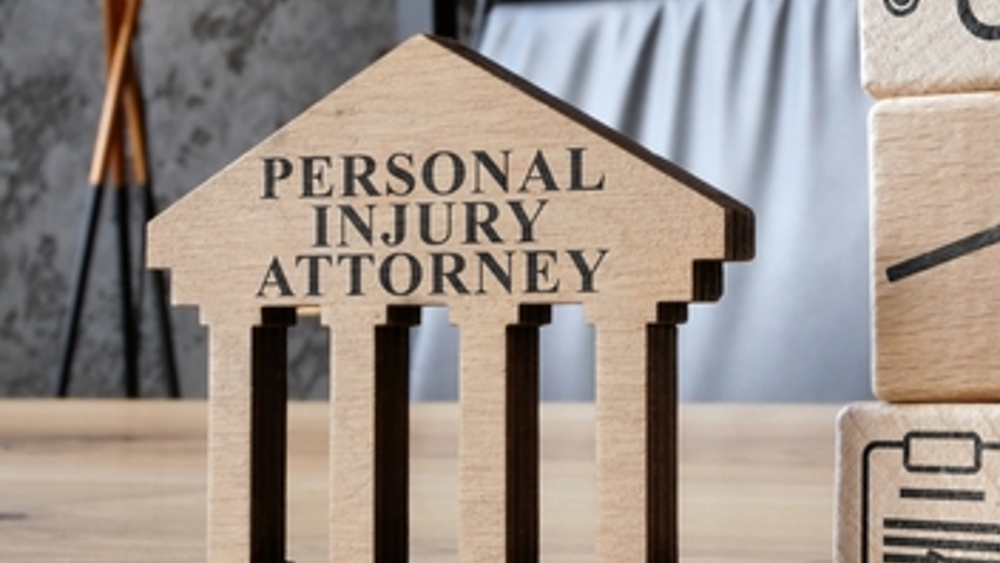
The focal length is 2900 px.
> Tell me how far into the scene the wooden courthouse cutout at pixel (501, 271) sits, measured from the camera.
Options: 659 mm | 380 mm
380 mm
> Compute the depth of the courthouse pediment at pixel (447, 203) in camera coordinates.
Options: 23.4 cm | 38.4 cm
38.4 cm
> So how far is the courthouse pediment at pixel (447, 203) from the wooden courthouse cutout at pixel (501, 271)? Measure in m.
0.013 m
